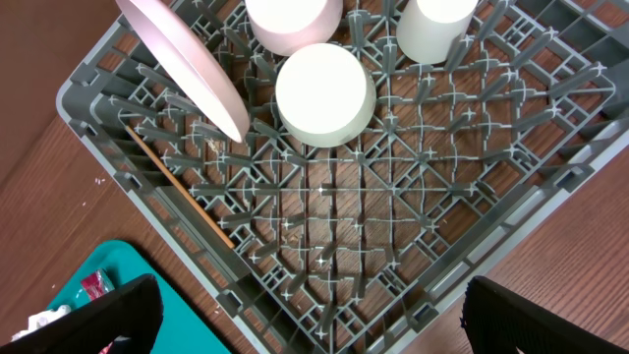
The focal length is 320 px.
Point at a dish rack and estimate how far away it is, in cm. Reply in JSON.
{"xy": [366, 222], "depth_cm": 41.3}
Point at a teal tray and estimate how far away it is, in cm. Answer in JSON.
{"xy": [184, 335], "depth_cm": 45.7}
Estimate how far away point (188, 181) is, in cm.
46.0
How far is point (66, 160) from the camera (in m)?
0.512
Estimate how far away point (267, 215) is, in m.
0.434
